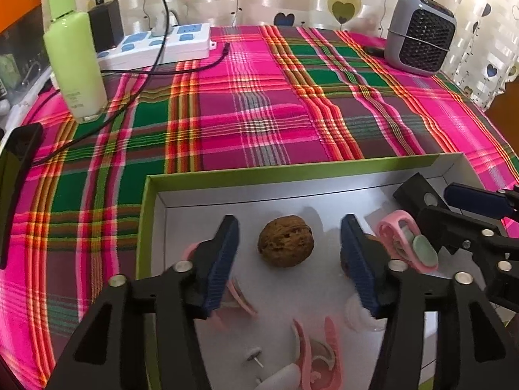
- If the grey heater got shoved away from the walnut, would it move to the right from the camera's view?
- yes
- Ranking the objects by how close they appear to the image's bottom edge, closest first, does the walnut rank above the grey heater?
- yes
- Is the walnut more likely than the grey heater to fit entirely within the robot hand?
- yes
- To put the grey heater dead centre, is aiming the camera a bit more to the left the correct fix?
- no
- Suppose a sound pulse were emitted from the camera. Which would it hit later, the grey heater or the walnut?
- the grey heater
